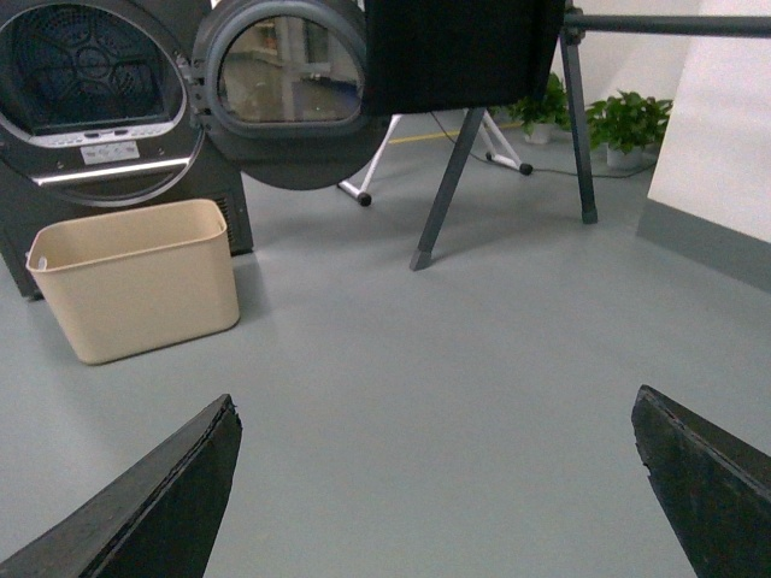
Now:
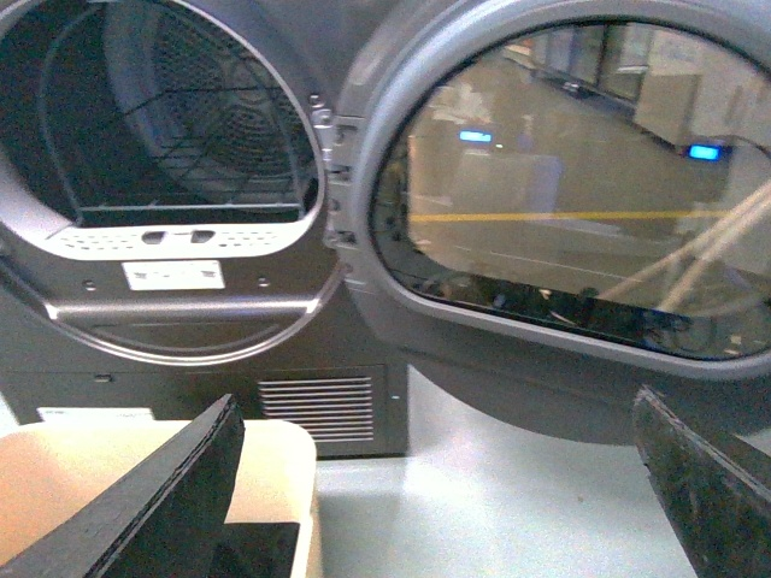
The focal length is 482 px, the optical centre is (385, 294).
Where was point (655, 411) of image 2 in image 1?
on the gripper
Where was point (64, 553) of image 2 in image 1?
on the gripper
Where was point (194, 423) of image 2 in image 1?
on the gripper
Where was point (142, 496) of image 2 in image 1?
on the gripper
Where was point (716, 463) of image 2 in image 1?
on the gripper
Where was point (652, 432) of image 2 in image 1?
on the gripper
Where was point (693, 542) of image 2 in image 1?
on the gripper
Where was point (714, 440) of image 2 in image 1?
on the gripper
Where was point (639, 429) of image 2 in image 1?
on the gripper
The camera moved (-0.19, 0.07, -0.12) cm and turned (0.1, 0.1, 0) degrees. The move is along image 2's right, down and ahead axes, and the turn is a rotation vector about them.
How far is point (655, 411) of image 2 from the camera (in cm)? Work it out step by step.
Same point in image 1: it moves with the camera, so can't triangulate
Depth ≈ 9.1 cm
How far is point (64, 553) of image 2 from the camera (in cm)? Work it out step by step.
Same point in image 1: it moves with the camera, so can't triangulate
Depth ≈ 6.0 cm
